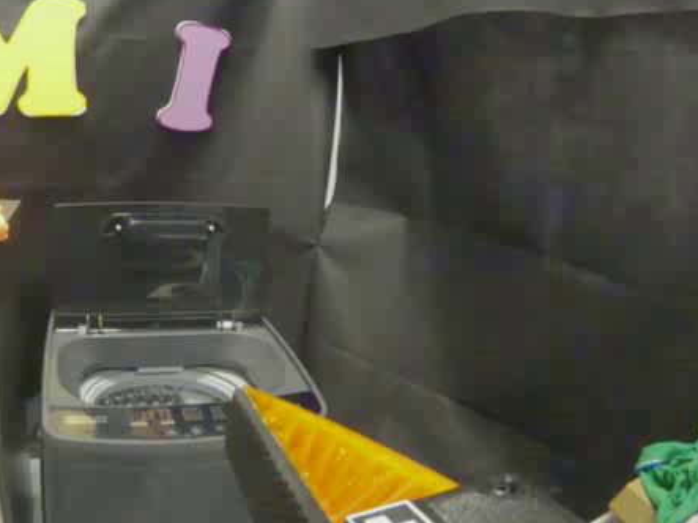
1. Is distance camera to the small grey top-loading washing machine at pixel (141,511) smaller than 300 mm? Write 1 for yes and 0 for no.
0
2. Camera-to-spot at pixel (84,55) range? Report lengths in millimetres. Roughly is fine. Leave out the unit.
871
3. Tell me how far it is between the spot at pixel (377,380) and the small grey top-loading washing machine at pixel (141,511). Report lengths in millimetres. Roughly is fine. Leave out the unit.
648
4. In this picture, how far from the camera is the spot at pixel (377,380)? Report lengths in millimetres. Roughly is fine. Leave out the unit.
1107
5. Tell me the distance between the camera and the spot at pixel (117,422). Report lengths in millimetres. Roughly is fine. Leave out the unit.
535
6. Estimate depth: the spot at pixel (475,33). Report lengths in millimetres. Roughly is fine. Leave out the unit.
841
7. Which is at less depth: the spot at pixel (175,213) or the spot at pixel (115,32)?
spot at pixel (175,213)
8. How much distance lies between the spot at pixel (475,33) and the spot at pixel (175,213), point to point? Report lengths in millimetres. Roughly is fine. Leave out the unit.
661
